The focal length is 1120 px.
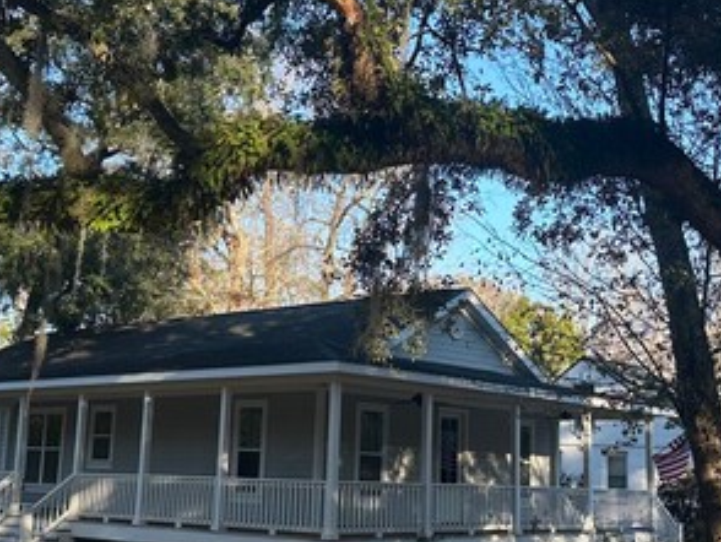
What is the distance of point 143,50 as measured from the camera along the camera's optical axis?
1219 centimetres

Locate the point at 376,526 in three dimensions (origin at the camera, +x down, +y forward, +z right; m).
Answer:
(3.80, 16.60, 0.24)

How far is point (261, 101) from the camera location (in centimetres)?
1896

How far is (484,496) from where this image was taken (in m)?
18.7

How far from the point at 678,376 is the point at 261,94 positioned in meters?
9.41

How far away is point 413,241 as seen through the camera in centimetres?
1122

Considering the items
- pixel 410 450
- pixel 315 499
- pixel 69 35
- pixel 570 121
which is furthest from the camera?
pixel 410 450

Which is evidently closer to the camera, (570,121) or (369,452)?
(570,121)

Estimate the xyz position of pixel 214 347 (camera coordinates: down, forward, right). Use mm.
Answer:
(1342, 19747, -2562)

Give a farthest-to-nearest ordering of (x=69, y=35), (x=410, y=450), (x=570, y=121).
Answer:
(x=410, y=450), (x=69, y=35), (x=570, y=121)

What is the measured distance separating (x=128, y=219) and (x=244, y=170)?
1047 millimetres

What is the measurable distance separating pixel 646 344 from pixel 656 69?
3.62 meters

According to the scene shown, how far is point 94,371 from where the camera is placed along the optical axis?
20444 mm

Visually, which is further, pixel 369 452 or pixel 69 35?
pixel 369 452

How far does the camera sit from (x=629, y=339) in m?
12.8

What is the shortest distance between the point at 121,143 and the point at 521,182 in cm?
489

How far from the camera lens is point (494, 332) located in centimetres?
2075

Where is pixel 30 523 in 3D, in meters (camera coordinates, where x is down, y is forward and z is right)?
(4.36, 19.29, -5.68)

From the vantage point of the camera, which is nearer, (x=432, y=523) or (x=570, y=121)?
(x=570, y=121)

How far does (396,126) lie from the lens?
887 cm

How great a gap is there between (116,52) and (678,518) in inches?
731

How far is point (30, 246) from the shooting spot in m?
29.5

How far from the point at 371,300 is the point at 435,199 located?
67.7 inches
